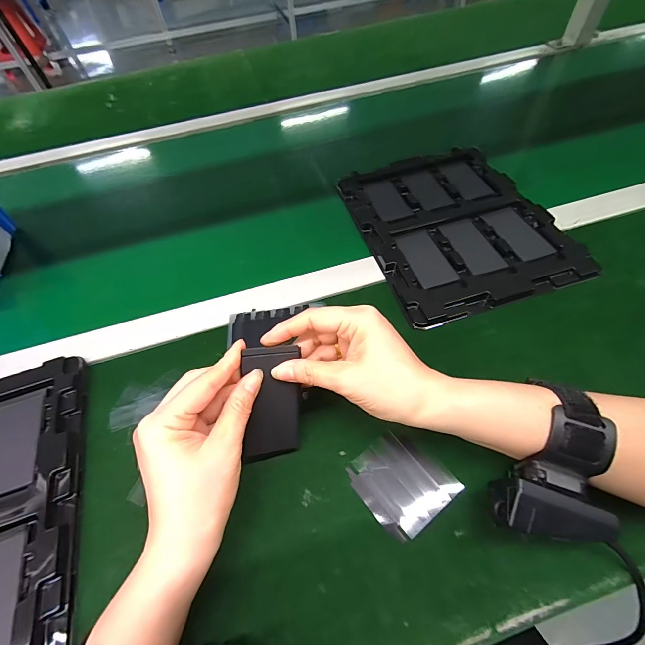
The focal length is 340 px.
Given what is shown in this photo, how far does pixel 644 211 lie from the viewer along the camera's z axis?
0.425 m

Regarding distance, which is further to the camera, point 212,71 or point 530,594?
point 212,71

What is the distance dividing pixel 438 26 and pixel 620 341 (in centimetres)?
82.6

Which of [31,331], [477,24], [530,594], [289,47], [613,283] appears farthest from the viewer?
[289,47]

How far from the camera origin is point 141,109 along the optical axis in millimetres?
693

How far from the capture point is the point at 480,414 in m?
0.217

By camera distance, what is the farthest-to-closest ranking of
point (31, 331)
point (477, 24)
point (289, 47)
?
point (289, 47) > point (477, 24) > point (31, 331)

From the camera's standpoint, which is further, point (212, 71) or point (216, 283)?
point (212, 71)

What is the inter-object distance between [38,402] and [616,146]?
144.5cm

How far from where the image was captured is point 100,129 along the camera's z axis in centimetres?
67.0

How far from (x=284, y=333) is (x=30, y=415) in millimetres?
262

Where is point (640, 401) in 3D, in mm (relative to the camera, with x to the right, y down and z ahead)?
(210, 52, 223)

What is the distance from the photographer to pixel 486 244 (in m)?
0.405

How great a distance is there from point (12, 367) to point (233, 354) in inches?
11.06

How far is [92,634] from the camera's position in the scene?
179 mm

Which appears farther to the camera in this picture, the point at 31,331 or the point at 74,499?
the point at 31,331

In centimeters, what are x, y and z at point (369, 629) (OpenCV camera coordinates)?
(3.0, 20.1, 22.1)

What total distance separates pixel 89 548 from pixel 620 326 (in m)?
0.507

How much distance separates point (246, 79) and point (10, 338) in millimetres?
677

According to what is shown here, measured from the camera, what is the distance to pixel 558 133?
1.172 meters

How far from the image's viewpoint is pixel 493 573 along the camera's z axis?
0.763 ft

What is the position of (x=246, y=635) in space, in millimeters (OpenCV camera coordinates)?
(-50, 204, 221)

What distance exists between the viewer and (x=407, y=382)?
0.721 ft
